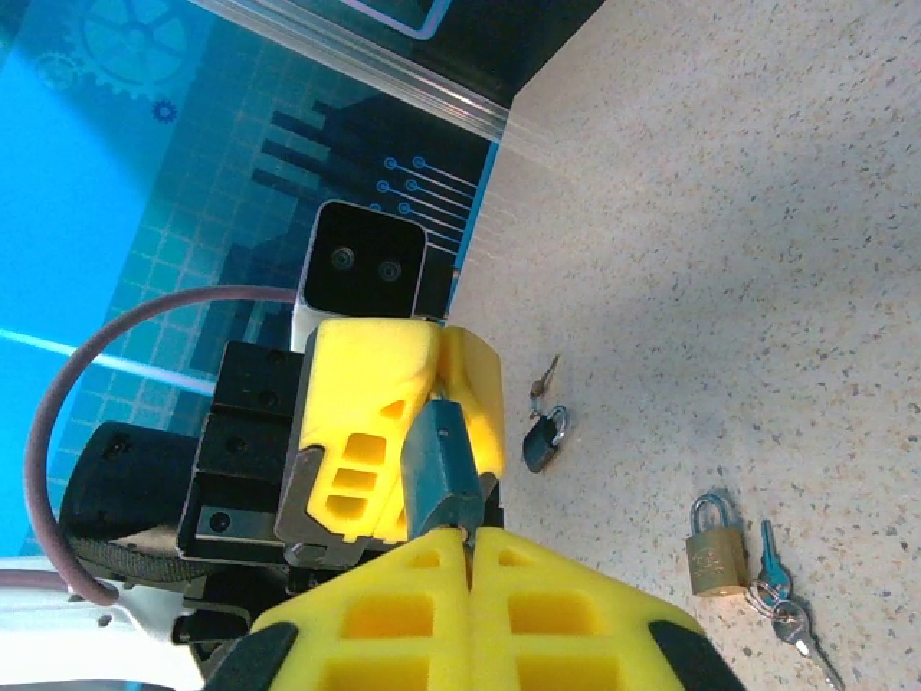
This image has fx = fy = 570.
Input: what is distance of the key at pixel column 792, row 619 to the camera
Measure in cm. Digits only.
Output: 20.4
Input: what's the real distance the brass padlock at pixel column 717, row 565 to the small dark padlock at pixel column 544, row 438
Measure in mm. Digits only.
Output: 172
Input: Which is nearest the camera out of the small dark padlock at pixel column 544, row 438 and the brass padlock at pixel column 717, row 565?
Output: brass padlock
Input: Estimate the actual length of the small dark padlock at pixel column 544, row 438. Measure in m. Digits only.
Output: 0.049
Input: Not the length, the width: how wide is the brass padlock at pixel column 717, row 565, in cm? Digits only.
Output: 2.3
